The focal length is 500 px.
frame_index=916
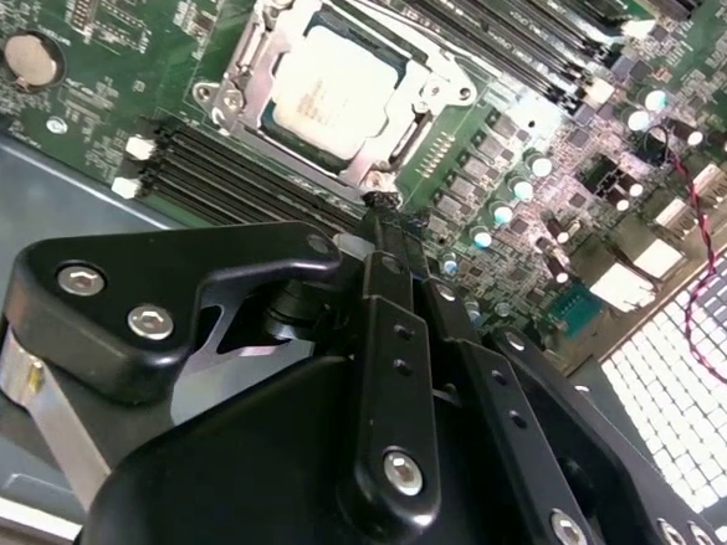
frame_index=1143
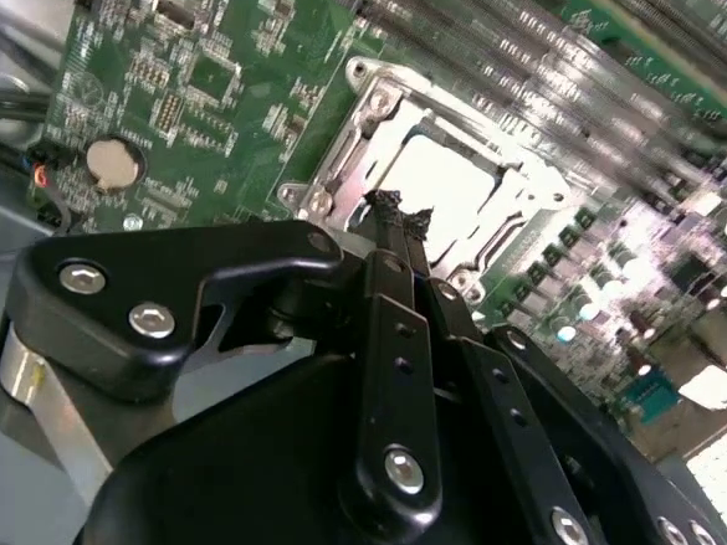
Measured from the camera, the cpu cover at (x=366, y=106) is one hundred seventy-eight millimetres away.
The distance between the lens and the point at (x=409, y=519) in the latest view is fifty-nine millimetres.
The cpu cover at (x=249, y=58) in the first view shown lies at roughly one hundred ninety-two millimetres from the camera.
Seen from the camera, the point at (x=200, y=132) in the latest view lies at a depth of one hundred eighty-nine millimetres.
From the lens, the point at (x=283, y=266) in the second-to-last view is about one hundred one millimetres away.
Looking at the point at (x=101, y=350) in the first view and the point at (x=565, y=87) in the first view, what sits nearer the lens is the point at (x=101, y=350) in the first view.
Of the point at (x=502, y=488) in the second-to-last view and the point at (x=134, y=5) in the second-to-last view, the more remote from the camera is the point at (x=134, y=5) in the second-to-last view.
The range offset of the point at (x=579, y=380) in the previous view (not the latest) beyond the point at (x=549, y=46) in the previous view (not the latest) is forty-four millimetres.
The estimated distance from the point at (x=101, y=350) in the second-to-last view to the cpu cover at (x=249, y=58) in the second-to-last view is one hundred fifty-nine millimetres.
